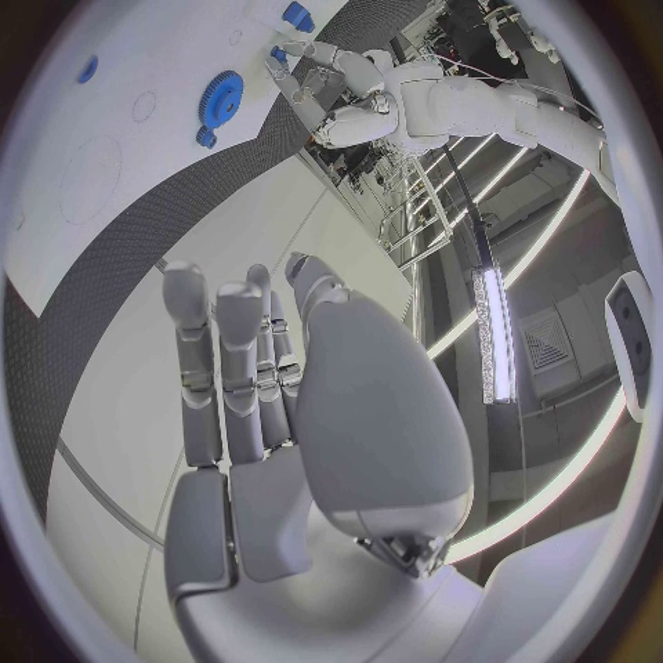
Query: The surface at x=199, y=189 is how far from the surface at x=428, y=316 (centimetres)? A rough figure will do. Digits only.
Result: 237
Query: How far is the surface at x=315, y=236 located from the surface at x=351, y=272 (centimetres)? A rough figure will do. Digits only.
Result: 28
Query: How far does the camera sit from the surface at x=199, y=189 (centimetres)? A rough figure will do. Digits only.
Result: 23
